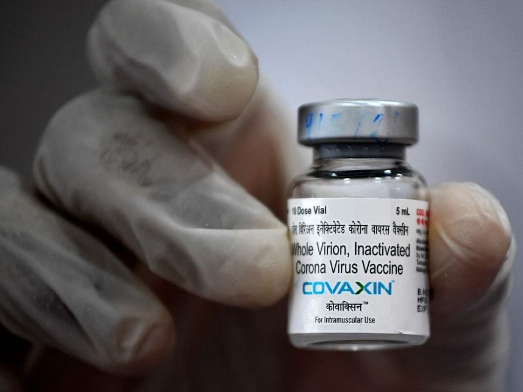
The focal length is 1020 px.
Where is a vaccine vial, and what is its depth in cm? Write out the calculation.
Pixel: (359, 230)
Edge pixels: (357, 99), (357, 350)
Span in pixels = 350 - 99 = 251 px
Actual span ≈ 4.2 cm
Depth = focal length * actual span / span in pixels = 1020 * 4.2 / 251 = 17.1 cm
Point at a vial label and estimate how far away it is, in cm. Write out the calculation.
Pixel: (359, 266)
Edge pixels: (291, 238), (427, 294)
Span in pixels = sqrt((427 - 291)^2 + (294 - 238)^2) = 147 px
Actual span ≈ 2.4 cm
Depth = focal length * actual span / span in pixels = 1020 * 2.4 / 147 = 16.7 cm
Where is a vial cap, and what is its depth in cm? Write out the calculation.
Pixel: (357, 121)
Edge pixels: (298, 122), (416, 121)
Span in pixels = sqrt((416 - 298)^2 + (122 - 121)^2) = 118 px
Actual span ≈ 2.0 cm
Depth = focal length * actual span / span in pixels = 1020 * 2.0 / 118 = 17.3 cm
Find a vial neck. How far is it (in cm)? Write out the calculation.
Pixel: (359, 150)
Edge pixels: (314, 152), (405, 150)
Span in pixels = sqrt((405 - 314)^2 + (152 - 150)^2) = 91 px
Actual span ≈ 1.6 cm
Depth = focal length * actual span / span in pixels = 1020 * 1.6 / 91 = 17.9 cm
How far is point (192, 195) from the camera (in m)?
0.18
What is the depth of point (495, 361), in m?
0.20
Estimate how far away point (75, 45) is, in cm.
19.0
